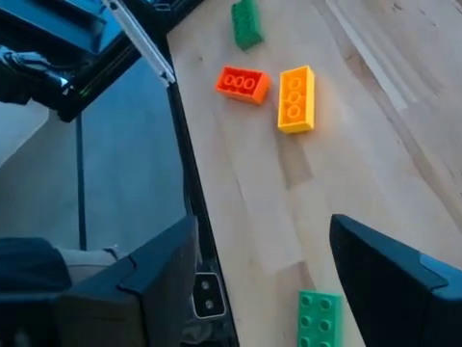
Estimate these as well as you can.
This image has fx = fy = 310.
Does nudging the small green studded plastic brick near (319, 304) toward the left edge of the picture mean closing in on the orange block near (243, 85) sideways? Yes.
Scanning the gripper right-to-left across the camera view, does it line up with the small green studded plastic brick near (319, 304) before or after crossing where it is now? Before.
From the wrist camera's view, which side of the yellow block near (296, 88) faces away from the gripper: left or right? Right.
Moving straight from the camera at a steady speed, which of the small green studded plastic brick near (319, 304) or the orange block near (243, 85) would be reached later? The orange block.
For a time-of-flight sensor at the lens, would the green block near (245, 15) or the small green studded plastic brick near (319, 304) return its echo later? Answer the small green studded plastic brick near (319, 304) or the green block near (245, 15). The green block.
